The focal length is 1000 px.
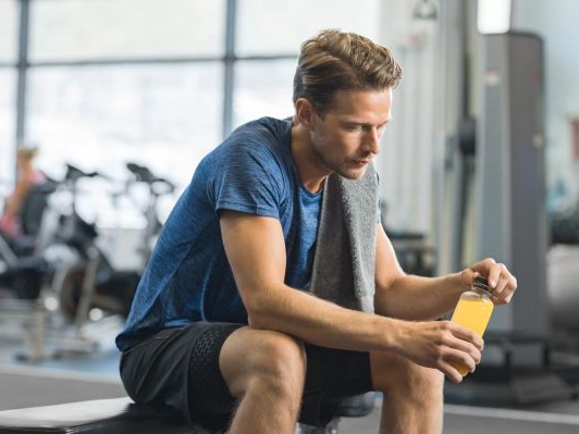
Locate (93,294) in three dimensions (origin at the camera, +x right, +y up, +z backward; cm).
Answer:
(-108, -42, -547)

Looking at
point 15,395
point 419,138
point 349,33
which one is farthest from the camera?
point 419,138

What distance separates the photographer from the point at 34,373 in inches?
167

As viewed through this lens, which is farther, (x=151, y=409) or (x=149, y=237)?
(x=149, y=237)

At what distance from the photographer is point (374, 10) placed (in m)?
7.83

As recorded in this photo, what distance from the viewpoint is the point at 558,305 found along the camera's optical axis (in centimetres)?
600

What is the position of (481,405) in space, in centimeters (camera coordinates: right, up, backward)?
(68, -67, -357)

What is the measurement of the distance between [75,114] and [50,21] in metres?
0.85

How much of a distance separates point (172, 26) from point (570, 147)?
11.1 feet

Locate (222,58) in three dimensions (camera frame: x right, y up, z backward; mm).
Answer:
(-536, 1273, -7994)

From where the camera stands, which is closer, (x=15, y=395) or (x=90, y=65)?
(x=15, y=395)

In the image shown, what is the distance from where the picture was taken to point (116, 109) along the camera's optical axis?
8460mm

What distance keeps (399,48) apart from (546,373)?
11.0ft

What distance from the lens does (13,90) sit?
28.5 ft

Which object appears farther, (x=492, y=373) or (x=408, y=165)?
(x=408, y=165)

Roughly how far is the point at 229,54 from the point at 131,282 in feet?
10.0

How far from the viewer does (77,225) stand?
5697 mm

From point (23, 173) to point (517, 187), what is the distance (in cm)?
347

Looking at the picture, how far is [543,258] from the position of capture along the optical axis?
155 inches

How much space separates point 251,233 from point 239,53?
656cm

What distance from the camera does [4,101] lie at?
343 inches

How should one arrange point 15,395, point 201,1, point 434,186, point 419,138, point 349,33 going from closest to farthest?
point 349,33
point 15,395
point 434,186
point 419,138
point 201,1

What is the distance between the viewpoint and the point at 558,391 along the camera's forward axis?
12.3 feet
